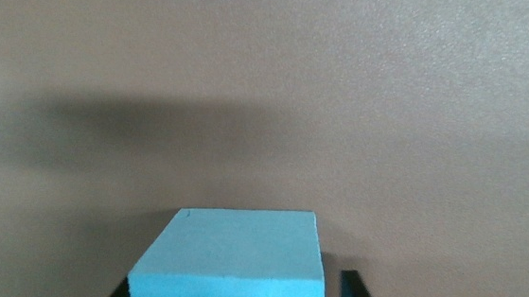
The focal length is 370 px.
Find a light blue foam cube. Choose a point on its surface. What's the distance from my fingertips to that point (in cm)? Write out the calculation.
Where the fingertips would meet: at (244, 279), depth ≈ 16.4 cm
Light blue foam cube: at (227, 286), depth ≈ 10.9 cm
Forward = object depth − fingertip depth = 10.9 − 16.4 = -5.5 cm
Right of the fingertips ≈ -0.2 cm
Down from the fingertips ≈ -1.8 cm
Total distance = √(forward² + right² + down²) = √((-5.5)² + (-0.2)² + (-1.8)²) = 5.8 cm
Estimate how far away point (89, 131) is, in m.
0.166
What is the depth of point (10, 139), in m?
0.169
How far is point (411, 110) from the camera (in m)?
0.154
